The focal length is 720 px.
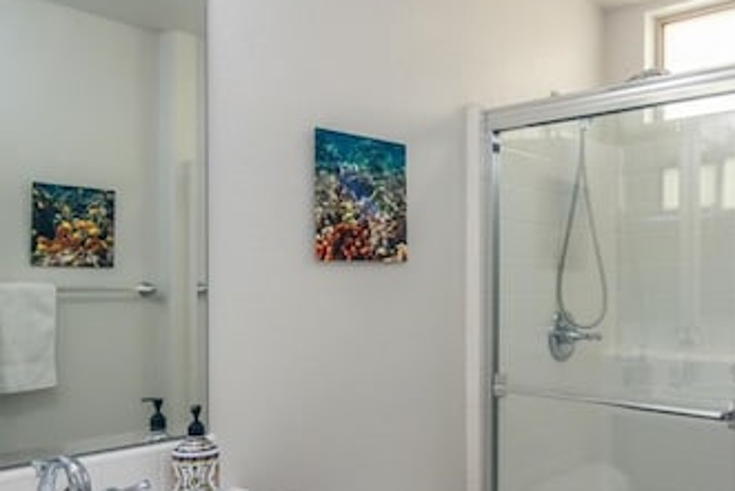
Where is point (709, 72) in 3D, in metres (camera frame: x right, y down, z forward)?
(0.89, -0.45, 1.82)

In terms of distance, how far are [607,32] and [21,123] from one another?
7.61 ft

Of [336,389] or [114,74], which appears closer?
[114,74]

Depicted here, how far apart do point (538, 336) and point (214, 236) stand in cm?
109

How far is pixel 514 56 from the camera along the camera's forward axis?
2472 mm

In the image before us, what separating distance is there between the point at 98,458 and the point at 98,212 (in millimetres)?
465

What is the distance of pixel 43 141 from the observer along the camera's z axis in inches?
55.8

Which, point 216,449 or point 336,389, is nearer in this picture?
point 216,449

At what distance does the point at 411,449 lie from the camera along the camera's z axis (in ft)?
6.69

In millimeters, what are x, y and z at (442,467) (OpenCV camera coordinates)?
(231, 674, 2139)

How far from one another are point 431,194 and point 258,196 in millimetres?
624

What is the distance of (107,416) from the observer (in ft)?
4.73

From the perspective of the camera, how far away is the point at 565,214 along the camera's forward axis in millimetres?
2206

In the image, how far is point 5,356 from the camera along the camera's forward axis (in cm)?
134

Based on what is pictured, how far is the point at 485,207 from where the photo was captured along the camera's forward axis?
2250mm

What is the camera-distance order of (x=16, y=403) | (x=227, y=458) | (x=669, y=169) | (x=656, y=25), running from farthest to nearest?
1. (x=656, y=25)
2. (x=669, y=169)
3. (x=227, y=458)
4. (x=16, y=403)

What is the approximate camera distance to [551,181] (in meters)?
2.21

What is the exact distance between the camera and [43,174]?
4.63ft

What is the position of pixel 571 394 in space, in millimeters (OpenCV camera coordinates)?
(633, 460, 2152)

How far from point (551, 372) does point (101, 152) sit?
140 cm

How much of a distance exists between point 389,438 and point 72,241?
0.96 metres

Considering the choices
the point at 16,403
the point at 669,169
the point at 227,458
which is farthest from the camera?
the point at 669,169

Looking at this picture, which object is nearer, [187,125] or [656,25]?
[187,125]
